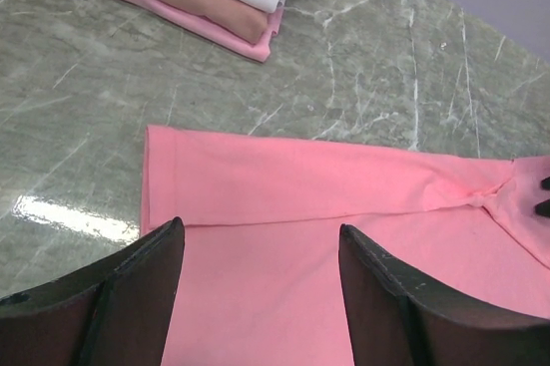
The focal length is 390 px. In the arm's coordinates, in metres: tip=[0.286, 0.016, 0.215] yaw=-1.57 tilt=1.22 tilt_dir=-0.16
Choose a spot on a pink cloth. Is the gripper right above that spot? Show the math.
Pink cloth: pixel (259, 349)
Spot straight below the gripper: (169, 271)
Gap right in the picture ≈ 0.082 m
Gap up in the picture ≈ -0.063 m
Picture right, in the arm's axes = (cos(yaw), sin(yaw)) = (cos(-1.57), sin(-1.57)) = (0.001, -1.000)
Picture up, in the arm's axes = (-sin(yaw), cos(yaw)) = (1.000, 0.001)
Move = gap right × picture right + gap up × picture up = 0.082 × (0.001, -1.000) + (-0.063) × (1.000, 0.001) = (-0.063, -0.082) m
Goal = tip + move = (0.286, 0.016) + (-0.063, -0.082) = (0.223, -0.066) m
Length of the move = √((-0.063)² + (-0.082)²) = 0.103 m
Lined up (within 0.02 m)? 0.103 ≥ 0.02, so no
